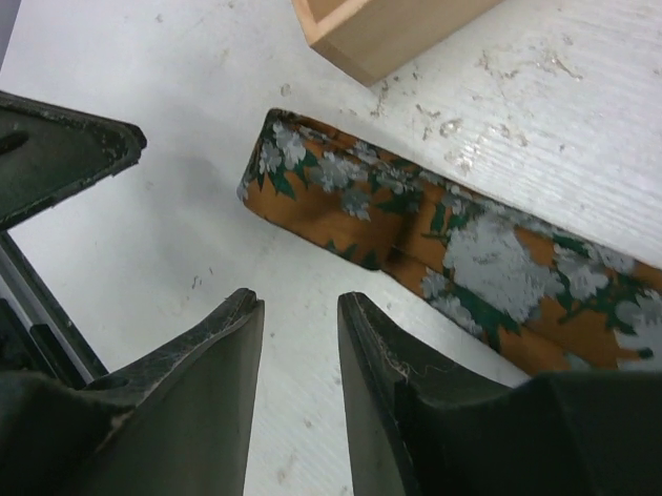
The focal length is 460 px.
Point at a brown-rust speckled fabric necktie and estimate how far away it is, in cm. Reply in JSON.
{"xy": [569, 307], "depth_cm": 16.3}
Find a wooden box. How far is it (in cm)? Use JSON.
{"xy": [371, 28], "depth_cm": 18.7}
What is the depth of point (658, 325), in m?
0.150
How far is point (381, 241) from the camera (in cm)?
19.0
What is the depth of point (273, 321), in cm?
25.6
